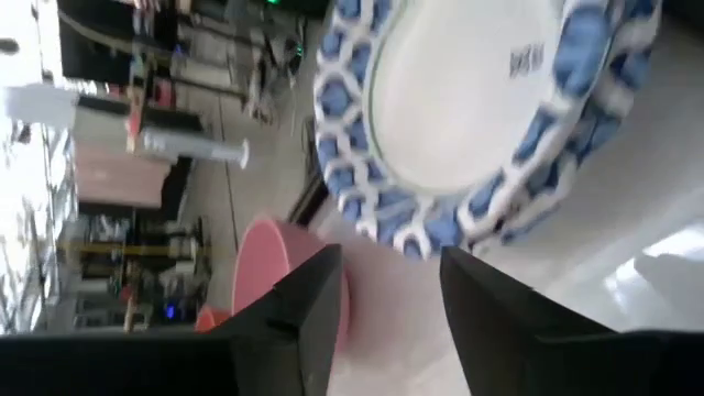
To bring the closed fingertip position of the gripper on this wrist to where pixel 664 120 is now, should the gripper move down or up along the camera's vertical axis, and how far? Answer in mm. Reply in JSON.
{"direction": "up", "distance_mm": 49}

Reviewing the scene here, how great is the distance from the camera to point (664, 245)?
12.2cm

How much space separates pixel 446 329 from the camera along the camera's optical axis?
0.215 meters

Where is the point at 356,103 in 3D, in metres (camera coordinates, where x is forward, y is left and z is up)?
(0.240, 0.001, 0.067)

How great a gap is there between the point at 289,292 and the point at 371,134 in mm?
181

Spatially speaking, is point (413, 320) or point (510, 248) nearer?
point (510, 248)

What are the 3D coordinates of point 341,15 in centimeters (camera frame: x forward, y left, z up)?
(22.5, 1.0, 11.9)

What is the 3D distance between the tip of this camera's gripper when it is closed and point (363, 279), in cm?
18.7

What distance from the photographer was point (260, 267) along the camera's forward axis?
1.157ft

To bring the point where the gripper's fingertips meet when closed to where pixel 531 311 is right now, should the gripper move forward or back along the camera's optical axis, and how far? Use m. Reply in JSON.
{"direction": "back", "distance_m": 0.044}

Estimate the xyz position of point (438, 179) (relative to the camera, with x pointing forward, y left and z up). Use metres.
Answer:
(0.211, -0.047, 0.015)

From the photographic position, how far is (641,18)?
0.347 feet

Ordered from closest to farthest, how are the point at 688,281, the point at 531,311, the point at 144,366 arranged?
the point at 144,366 < the point at 531,311 < the point at 688,281

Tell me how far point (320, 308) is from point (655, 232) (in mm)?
124

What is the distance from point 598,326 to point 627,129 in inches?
4.40

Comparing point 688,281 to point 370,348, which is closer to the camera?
point 688,281

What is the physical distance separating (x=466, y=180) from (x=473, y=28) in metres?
0.089

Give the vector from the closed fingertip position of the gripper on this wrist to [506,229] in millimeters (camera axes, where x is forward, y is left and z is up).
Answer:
(40, -51, 8)

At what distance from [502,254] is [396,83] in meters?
0.134

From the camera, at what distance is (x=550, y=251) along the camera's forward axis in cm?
15.2

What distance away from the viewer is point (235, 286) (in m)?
0.355

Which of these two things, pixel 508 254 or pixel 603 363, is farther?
pixel 508 254

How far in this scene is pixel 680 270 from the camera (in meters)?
0.118

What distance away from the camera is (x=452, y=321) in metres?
0.092

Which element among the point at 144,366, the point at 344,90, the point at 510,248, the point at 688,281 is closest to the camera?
the point at 144,366

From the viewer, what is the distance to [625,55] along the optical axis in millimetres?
110
